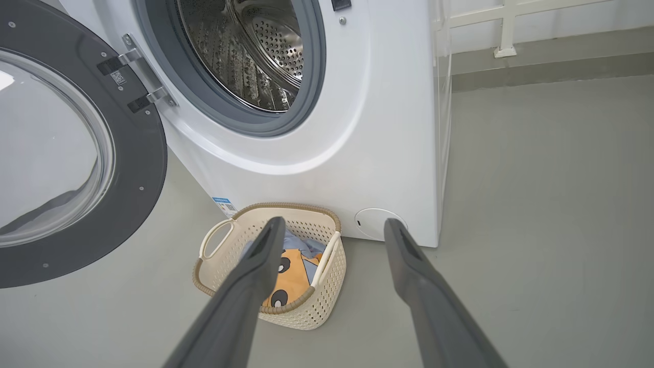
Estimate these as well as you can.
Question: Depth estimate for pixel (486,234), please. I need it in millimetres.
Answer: Close to 490 millimetres.

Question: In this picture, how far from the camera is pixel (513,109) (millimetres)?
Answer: Roughly 766 millimetres from the viewpoint.

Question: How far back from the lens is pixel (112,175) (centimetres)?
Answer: About 43.7 centimetres.

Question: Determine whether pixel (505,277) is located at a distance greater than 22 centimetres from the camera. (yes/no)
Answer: Yes

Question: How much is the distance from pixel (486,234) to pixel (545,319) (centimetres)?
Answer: I get 16.6 centimetres.

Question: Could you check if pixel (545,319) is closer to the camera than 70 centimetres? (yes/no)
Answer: Yes

